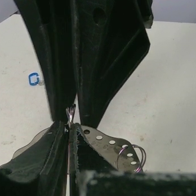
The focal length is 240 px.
- The surface at (67,66) — depth?
- The picture puts the surface at (67,66) at a depth of 166 millimeters.
- Please tell me whether the surface at (114,81) or the blue-headed key located at (34,79) is farther from the camera.
- Given the surface at (114,81) and the blue-headed key located at (34,79), the farther one from the lens is the blue-headed key located at (34,79).
- What's the distance from my viewpoint to the surface at (85,91)?
- The depth of the surface at (85,91) is 154 millimeters.
- Measure how far the blue-headed key located at (34,79) and the surface at (114,81) are from each other.
- The distance separating the blue-headed key located at (34,79) and the surface at (114,81) is roughly 394 millimeters.
